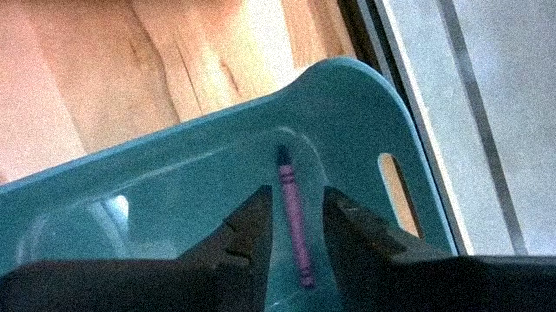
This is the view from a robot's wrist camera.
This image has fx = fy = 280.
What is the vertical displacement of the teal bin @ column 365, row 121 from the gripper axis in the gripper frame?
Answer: 0.023 meters up
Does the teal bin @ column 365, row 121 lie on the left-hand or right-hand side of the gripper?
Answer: right
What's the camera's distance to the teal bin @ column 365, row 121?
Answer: 0.135 meters
